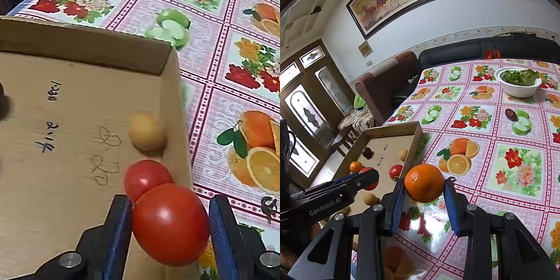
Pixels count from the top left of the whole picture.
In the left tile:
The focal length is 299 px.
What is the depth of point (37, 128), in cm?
21.3
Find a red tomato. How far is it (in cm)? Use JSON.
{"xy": [171, 223], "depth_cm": 10.9}
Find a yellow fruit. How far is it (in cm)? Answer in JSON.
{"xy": [147, 132], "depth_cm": 21.7}
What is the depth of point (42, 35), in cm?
24.6
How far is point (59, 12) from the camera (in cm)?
31.3
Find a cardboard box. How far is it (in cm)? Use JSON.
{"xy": [69, 40], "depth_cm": 25.2}
